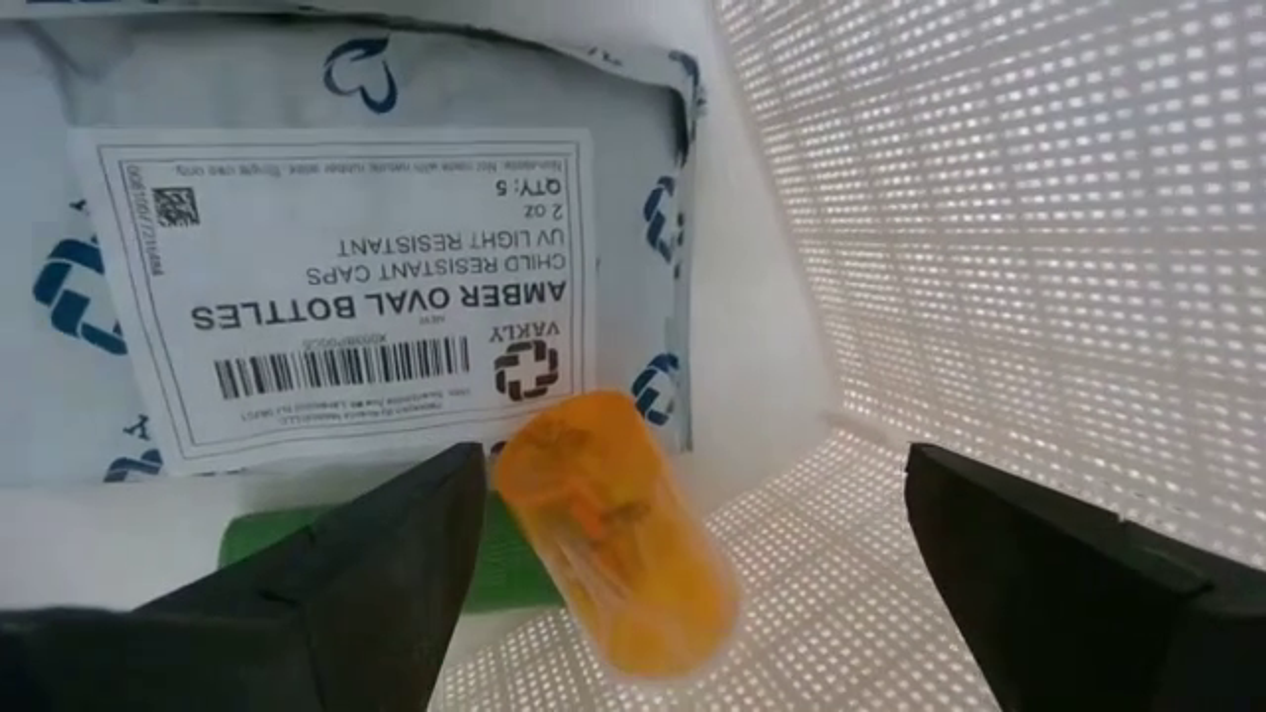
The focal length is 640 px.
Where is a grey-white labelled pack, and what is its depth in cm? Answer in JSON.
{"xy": [357, 258], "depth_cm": 14.0}
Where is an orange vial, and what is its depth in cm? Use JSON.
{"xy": [602, 525], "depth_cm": 15.7}
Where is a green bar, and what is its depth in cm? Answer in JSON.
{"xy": [519, 572], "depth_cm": 17.9}
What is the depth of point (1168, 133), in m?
0.11
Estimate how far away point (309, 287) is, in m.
0.14
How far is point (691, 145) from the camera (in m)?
0.17
